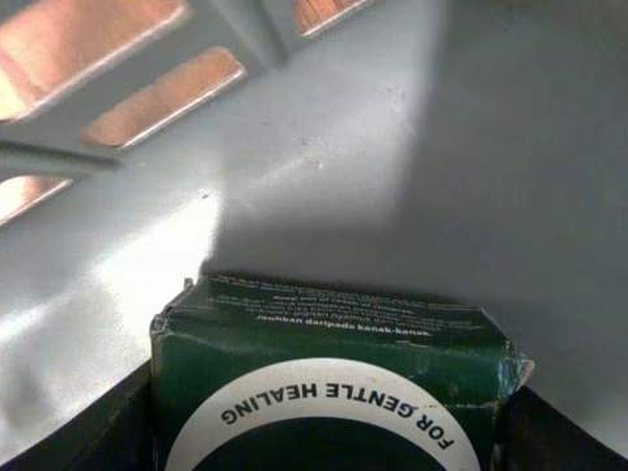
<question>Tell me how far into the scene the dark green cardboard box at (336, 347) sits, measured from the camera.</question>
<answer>Somewhere near 6.8 cm.</answer>
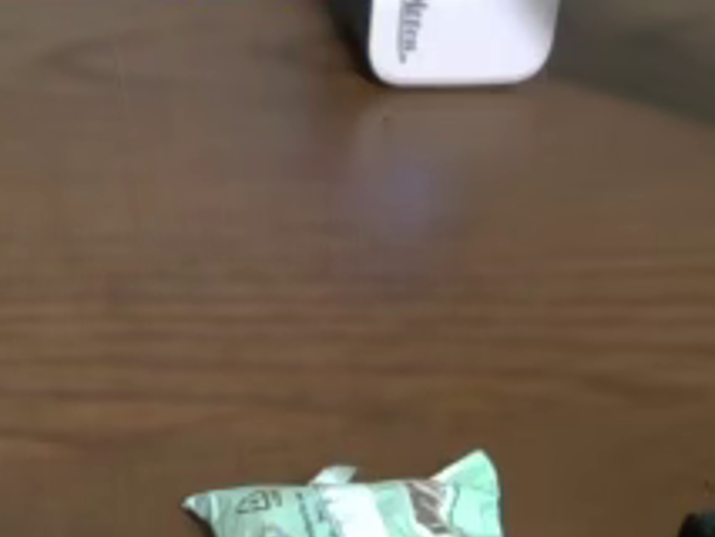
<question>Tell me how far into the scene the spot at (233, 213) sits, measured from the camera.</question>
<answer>Somewhere near 42.0 cm.</answer>
